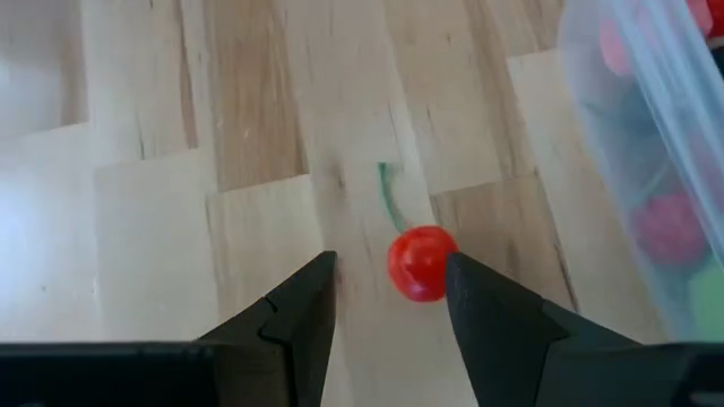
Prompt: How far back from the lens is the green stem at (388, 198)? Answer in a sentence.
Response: The estimated depth of the green stem at (388, 198) from the camera is 0.142 metres.

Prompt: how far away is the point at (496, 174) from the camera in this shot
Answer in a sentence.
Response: From where the picture was taken, the point at (496, 174) is about 0.143 metres away.

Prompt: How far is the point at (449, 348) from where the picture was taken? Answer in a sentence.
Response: The image puts the point at (449, 348) at a depth of 0.134 metres.

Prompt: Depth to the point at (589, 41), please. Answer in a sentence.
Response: The range from the camera to the point at (589, 41) is 0.147 metres.

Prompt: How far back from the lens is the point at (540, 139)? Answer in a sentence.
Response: From where the picture was taken, the point at (540, 139) is about 0.143 metres away.

